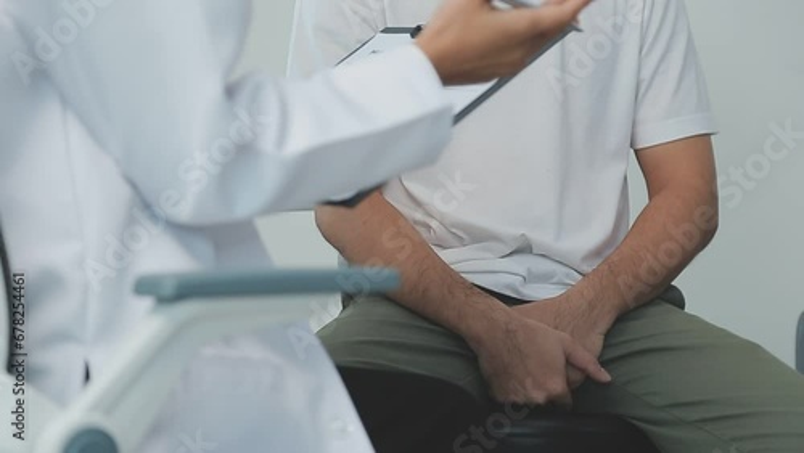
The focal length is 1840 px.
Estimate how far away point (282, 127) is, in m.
1.728
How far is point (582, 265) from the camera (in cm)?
277.9
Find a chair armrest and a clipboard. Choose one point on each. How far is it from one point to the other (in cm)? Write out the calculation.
Chair armrest: at (266, 281), depth ≈ 157.4 cm
Clipboard: at (455, 93), depth ≈ 192.4 cm
Offset across the image ≈ 25.4 cm
Depth offset = 192.4 − 157.4 = 35.0 cm
Straight-line distance = √(offset across the image² + depth offset²) = √(25.4² + 35.0²) = 43.2 cm
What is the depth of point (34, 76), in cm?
175.1
